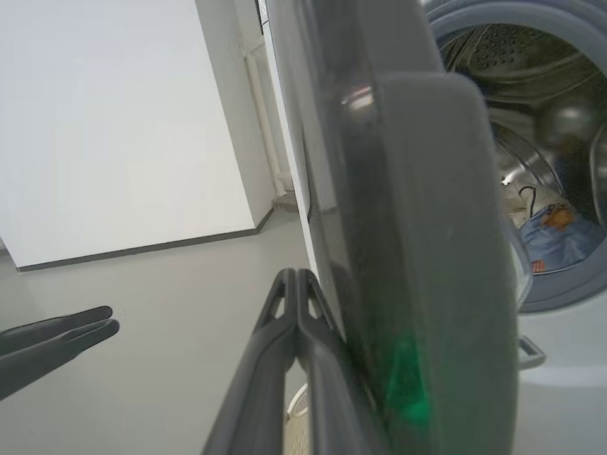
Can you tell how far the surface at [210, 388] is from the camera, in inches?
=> 27.0 in
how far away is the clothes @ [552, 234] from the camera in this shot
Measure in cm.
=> 39.8 cm
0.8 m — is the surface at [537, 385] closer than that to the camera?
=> yes
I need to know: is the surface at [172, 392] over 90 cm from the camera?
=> no
